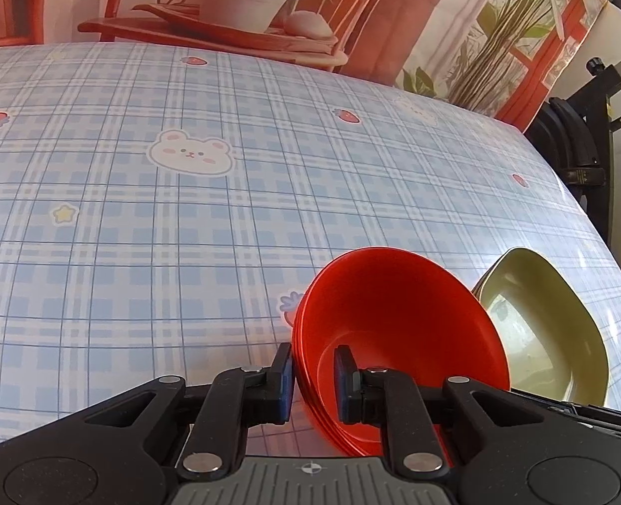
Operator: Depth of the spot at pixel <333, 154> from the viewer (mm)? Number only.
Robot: 310
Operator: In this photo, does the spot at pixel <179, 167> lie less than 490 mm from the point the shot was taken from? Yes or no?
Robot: Yes.
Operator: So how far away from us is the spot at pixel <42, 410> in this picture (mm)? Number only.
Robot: 126
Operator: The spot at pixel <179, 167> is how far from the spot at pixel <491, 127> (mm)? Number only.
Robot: 482
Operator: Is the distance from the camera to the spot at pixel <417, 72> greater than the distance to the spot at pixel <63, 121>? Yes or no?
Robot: Yes.
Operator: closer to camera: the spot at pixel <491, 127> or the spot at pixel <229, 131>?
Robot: spot at pixel <229, 131>
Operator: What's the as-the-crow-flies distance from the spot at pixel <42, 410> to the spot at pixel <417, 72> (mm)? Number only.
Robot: 701
